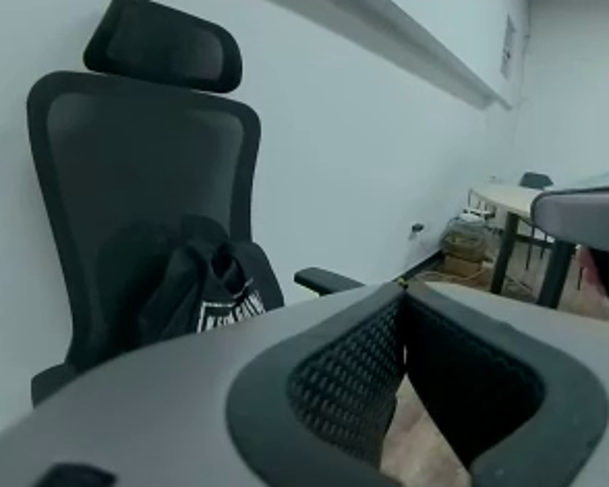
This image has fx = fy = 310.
How far away does the chair at x=139, y=175 sit from the point where this was shot, in millimetres?
622 millimetres.
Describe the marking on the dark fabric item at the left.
It has white block lettering printed on it.
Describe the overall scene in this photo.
This is an indoor room with white walls, seen from close to a grey surface with dark gripper jaws in front. A black mesh office chair with dark fabric on it stands at the left. In the background on the right are a light-topped table with dark legs, another chair and some boxes and cables near the wall.
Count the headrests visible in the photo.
There is one headrest.
